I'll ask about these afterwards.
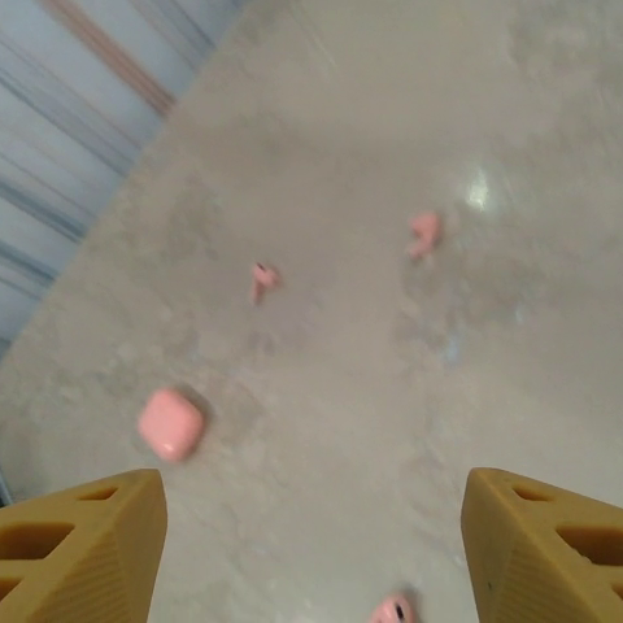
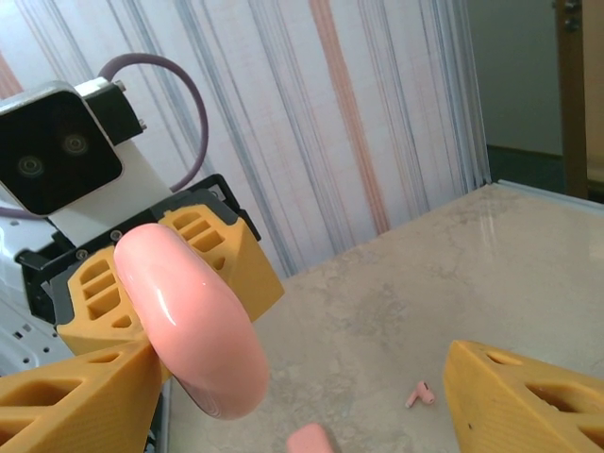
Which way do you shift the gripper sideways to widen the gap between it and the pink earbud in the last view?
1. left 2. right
1.
